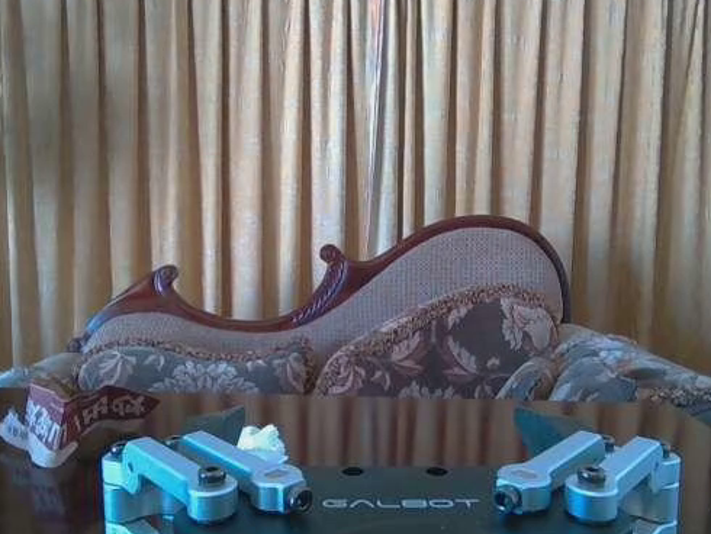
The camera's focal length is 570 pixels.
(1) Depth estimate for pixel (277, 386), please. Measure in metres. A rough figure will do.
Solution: ~1.67 m
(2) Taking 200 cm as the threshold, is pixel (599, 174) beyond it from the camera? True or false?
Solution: true
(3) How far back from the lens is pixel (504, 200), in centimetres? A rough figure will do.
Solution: ~248 cm
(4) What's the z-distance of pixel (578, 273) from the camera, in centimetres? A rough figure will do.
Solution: ~248 cm
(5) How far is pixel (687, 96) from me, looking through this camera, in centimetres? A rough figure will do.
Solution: ~245 cm
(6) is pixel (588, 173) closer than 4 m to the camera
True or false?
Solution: true
